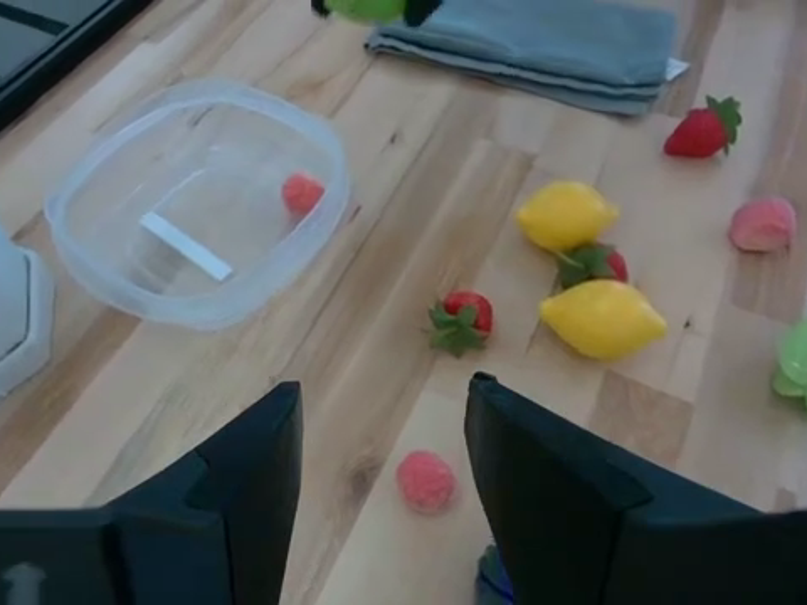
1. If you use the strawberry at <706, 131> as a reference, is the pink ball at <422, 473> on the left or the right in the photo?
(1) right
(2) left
2
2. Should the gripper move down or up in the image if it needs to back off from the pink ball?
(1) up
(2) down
1
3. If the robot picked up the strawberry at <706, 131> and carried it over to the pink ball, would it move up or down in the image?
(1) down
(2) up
1
